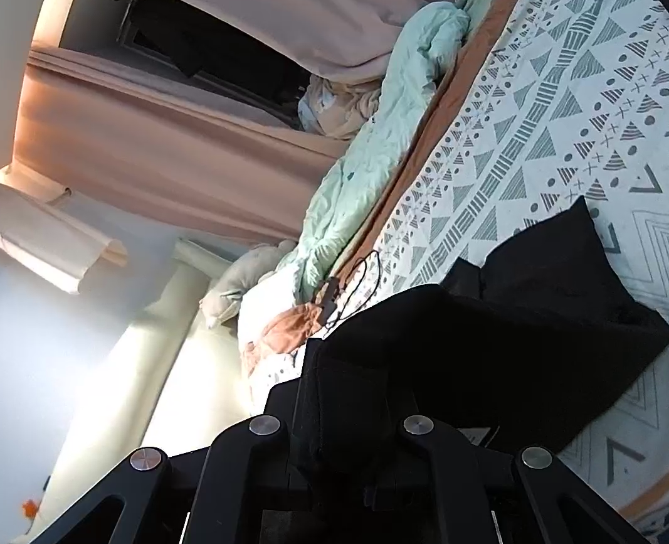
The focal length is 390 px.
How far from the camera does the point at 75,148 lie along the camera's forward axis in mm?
1730

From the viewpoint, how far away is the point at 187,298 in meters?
1.835

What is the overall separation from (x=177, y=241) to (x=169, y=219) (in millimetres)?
148

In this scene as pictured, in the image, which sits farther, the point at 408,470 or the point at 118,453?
the point at 118,453

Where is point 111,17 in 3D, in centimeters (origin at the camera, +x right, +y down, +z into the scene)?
(-144.3, -159.9, 176.6)

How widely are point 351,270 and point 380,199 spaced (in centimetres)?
23.6

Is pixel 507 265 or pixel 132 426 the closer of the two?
pixel 507 265

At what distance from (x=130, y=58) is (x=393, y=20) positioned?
166.0 centimetres

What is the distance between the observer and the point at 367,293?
98.4cm

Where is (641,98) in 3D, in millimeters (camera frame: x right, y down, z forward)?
(381, -207, 328)

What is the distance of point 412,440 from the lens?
0.246 ft

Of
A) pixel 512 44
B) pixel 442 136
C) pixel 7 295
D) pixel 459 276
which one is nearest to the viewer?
pixel 459 276

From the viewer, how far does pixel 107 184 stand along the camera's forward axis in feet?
6.154

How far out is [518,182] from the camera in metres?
0.560

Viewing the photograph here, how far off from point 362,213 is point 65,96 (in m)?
1.708

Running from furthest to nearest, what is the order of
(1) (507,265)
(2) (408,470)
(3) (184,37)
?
(3) (184,37)
(1) (507,265)
(2) (408,470)

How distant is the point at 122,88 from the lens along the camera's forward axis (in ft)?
4.983

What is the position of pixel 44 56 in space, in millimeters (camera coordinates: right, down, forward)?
(-1535, -1100, 1361)

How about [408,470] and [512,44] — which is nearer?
[408,470]

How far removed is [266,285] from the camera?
1.530 m

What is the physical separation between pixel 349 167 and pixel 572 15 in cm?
116.3

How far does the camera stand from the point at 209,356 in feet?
5.195

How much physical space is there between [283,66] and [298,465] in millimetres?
2191
